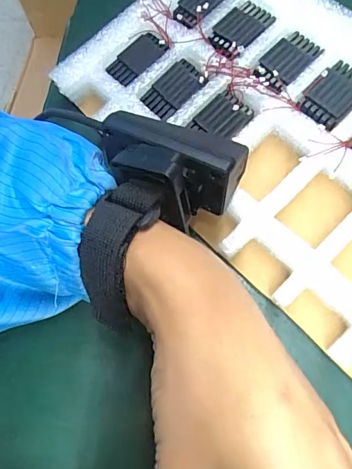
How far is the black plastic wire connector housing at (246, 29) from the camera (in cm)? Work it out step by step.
Endpoints: (216, 50), (261, 7)
True size ~ 3.7 cm
Apparent size = sqrt((261 - 216)**2 + (50 - 7)**2) = 62 px
Focal length ~ 400 px
Distance = focal length * true size / apparent size = 400 * 3.7 / 62 = 23.9 cm
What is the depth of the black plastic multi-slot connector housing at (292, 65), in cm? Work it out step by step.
Endpoints: (265, 81), (308, 38)
True size ~ 3.5 cm
Apparent size = sqrt((308 - 265)**2 + (81 - 38)**2) = 61 px
Distance = focal length * true size / apparent size = 400 * 3.5 / 61 = 23.0 cm
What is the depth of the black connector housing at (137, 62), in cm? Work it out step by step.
Endpoints: (114, 79), (158, 38)
True size ~ 3.7 cm
Apparent size = sqrt((158 - 114)**2 + (79 - 38)**2) = 60 px
Distance = focal length * true size / apparent size = 400 * 3.7 / 60 = 24.7 cm
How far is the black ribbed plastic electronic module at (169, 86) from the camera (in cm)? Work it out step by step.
Endpoints: (150, 110), (195, 67)
True size ~ 3.7 cm
Apparent size = sqrt((195 - 150)**2 + (110 - 67)**2) = 62 px
Distance = focal length * true size / apparent size = 400 * 3.7 / 62 = 23.9 cm
